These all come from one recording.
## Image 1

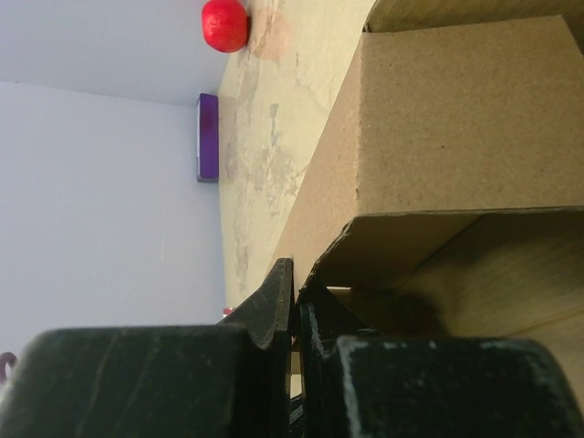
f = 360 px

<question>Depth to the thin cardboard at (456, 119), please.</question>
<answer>2.9 in</answer>
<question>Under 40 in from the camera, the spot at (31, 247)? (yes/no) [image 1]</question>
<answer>Yes</answer>
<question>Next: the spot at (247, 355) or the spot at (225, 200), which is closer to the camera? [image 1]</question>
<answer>The spot at (247, 355)</answer>
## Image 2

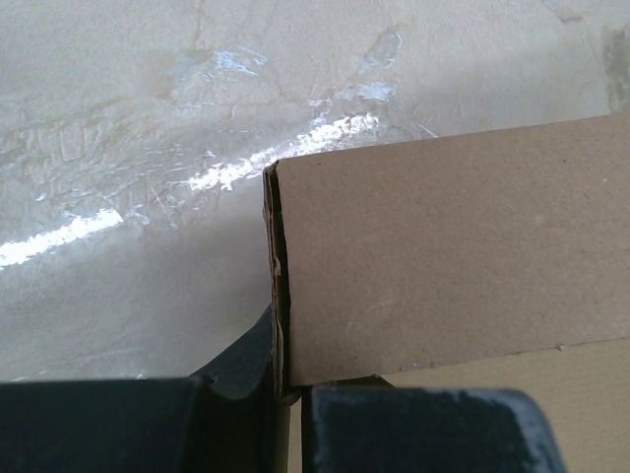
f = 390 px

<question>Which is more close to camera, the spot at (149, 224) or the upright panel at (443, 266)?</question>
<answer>The upright panel at (443, 266)</answer>
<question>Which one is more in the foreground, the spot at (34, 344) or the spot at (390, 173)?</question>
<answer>The spot at (390, 173)</answer>
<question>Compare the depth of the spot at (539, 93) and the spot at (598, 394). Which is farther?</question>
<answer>The spot at (539, 93)</answer>
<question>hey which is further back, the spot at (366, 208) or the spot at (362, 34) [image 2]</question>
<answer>The spot at (362, 34)</answer>
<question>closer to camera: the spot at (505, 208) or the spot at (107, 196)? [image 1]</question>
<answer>The spot at (505, 208)</answer>
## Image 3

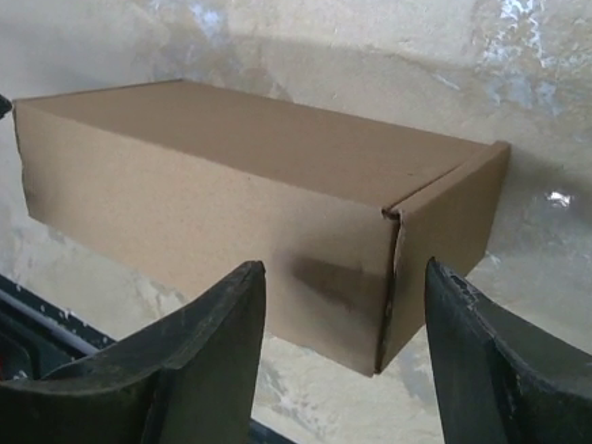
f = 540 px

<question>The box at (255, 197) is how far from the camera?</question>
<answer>6.1 in</answer>
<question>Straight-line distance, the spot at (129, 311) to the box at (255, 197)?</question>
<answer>10.9 in</answer>
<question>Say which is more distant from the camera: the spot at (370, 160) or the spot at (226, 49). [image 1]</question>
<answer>The spot at (226, 49)</answer>
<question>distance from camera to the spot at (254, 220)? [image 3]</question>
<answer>6.3 in</answer>
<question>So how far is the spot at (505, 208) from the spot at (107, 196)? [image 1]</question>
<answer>31.1 in</answer>
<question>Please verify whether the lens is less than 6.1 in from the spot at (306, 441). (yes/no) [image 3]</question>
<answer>No</answer>
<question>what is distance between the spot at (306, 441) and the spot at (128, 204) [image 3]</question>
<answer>7.9 in</answer>
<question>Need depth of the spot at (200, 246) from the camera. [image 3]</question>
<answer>7.0 in</answer>
